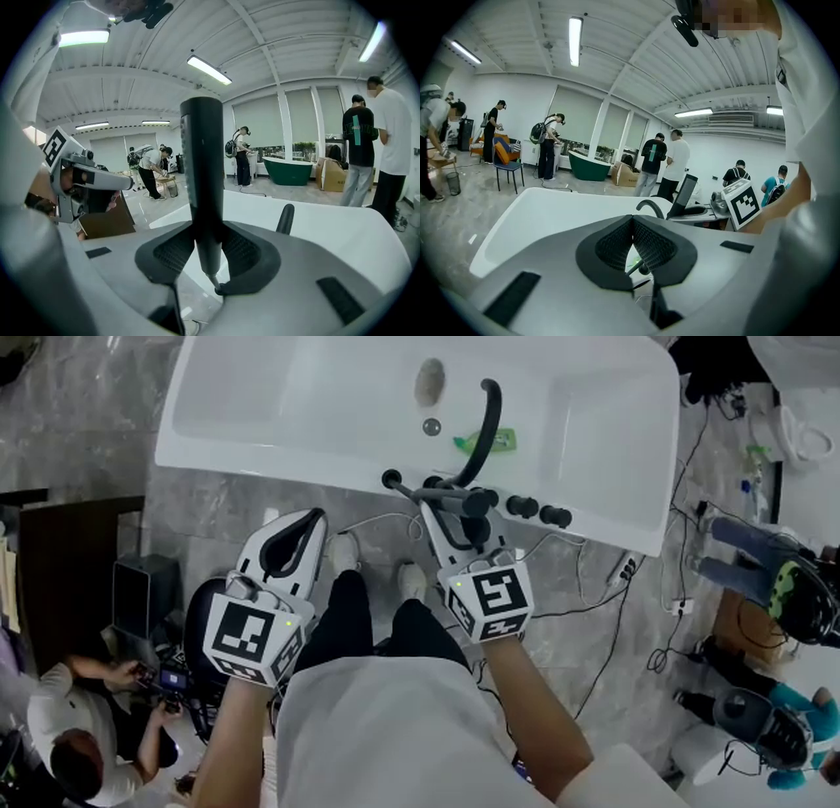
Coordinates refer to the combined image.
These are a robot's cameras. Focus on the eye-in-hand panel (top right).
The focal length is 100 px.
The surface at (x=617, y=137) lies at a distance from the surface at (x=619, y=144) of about 0.28 metres.
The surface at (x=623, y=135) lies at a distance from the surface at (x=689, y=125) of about 2.63 metres.
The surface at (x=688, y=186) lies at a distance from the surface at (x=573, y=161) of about 2.56 metres.
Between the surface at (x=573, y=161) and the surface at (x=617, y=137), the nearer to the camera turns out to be the surface at (x=573, y=161).
